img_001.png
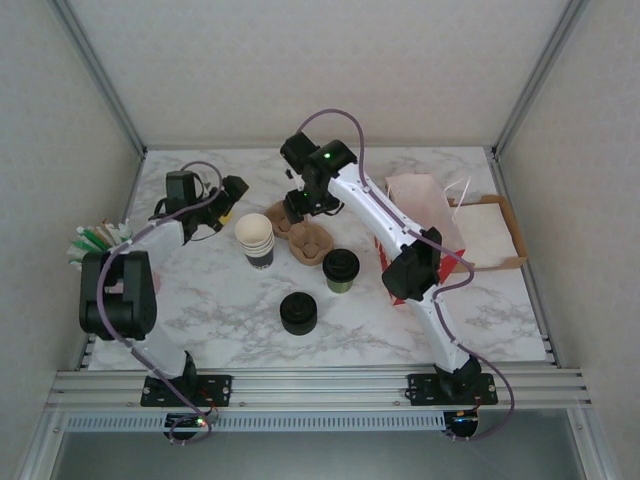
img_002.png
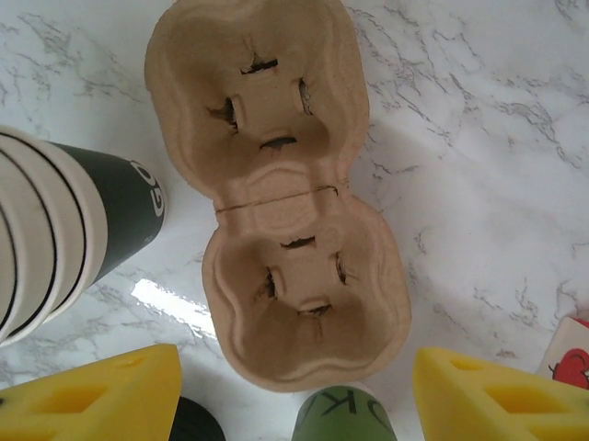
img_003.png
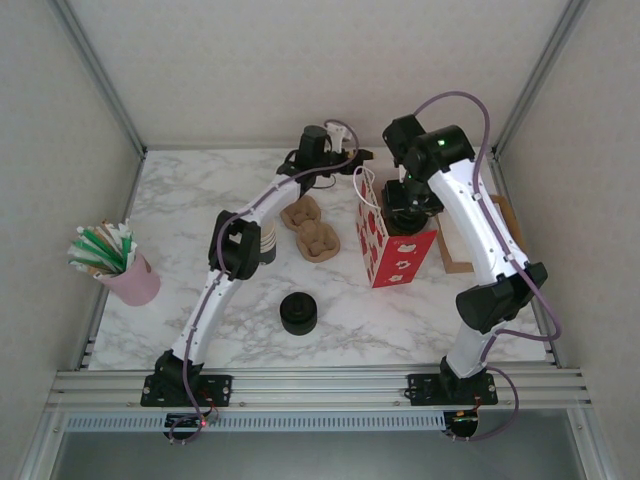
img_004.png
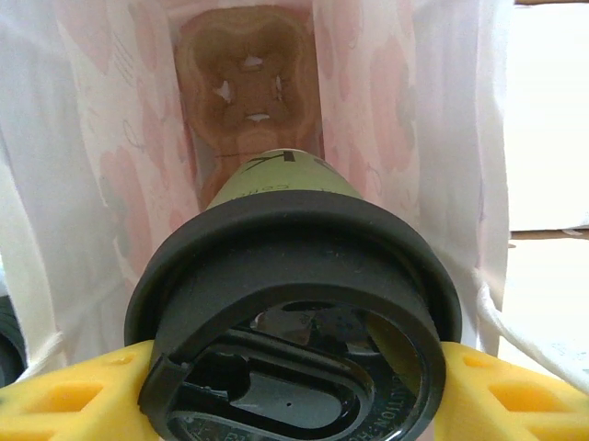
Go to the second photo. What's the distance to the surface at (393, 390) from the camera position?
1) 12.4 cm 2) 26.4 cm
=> 2) 26.4 cm
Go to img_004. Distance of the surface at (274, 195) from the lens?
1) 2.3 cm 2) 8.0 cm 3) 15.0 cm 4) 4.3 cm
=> 2) 8.0 cm
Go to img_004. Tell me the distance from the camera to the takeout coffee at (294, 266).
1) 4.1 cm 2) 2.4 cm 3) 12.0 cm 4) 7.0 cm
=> 4) 7.0 cm
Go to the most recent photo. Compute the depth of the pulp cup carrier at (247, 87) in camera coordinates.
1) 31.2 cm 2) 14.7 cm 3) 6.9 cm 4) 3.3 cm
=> 1) 31.2 cm
